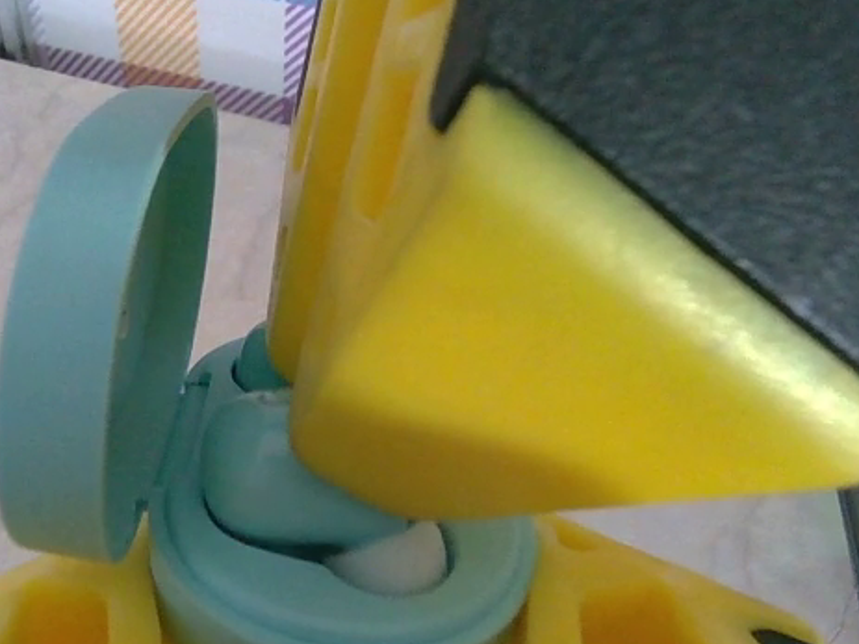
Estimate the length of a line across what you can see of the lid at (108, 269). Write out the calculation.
Actual size ≈ 4.1 cm
Edges: (60, 551), (140, 87)
Size in the image = √((140 − 60)² + (551 − 87)²) = 471 px
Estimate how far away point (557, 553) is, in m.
0.072
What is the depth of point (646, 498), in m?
0.047
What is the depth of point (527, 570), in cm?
6.6
